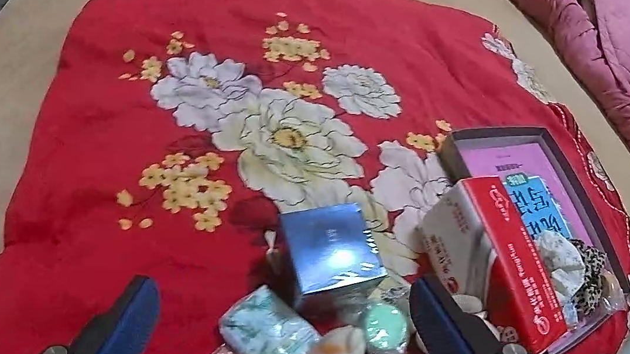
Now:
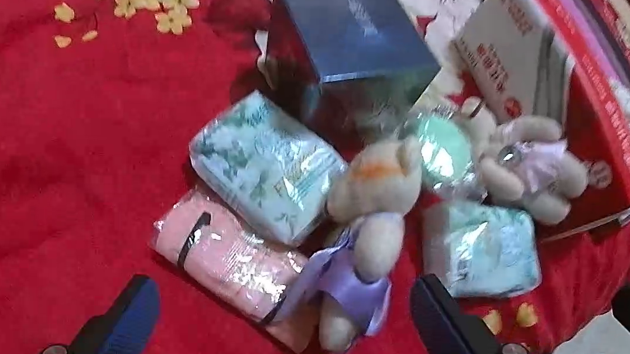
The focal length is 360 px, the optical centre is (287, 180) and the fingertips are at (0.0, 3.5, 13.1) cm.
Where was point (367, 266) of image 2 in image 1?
out of view
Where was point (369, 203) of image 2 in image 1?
out of view
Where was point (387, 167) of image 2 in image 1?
[339, 347]
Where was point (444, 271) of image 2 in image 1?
out of view
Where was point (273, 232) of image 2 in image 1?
out of view
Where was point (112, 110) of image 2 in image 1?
[165, 286]
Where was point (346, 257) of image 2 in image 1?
out of view
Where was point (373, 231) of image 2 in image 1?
out of view
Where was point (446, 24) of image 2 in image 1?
[412, 214]
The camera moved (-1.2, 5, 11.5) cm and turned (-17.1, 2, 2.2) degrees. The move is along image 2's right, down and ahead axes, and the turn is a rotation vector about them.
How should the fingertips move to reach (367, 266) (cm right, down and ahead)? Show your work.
Same point in image 1: out of view, so can't triangulate
Depth by eye ≈ 13.8 cm
Right of the camera ≈ 3.2 cm
Down from the camera ≈ 3.4 cm
Offset = (right, down, depth) − fingertips = (3.2, 3.4, 13.8) − (0.0, 3.5, 13.1) = (3.2, -0.1, 0.7) cm
Between the fingers? maybe
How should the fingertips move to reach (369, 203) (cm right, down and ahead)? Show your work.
Same point in image 1: out of view, so can't triangulate
Depth by eye ≈ 15.6 cm
Right of the camera = (x − centre x) × depth / focal length = (369 − 287) × 15.6 / 360 = 3.6 cm
Down from the camera = (y − centre y) × depth / focal length = (203 − 180) × 15.6 / 360 = 1.0 cm
Offset = (right, down, depth) − fingertips = (3.6, 1.0, 15.6) − (0.0, 3.5, 13.1) = (3.6, -2.5, 2.5) cm
Between the fingers? no
